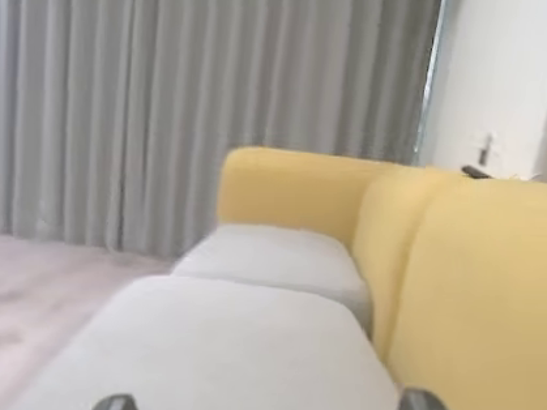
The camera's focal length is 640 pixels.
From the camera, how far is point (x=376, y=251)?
195.6cm
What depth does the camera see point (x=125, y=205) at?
369.6cm
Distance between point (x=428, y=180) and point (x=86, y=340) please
100.7cm
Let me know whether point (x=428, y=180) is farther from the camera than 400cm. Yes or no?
no
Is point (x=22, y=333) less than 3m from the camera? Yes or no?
yes
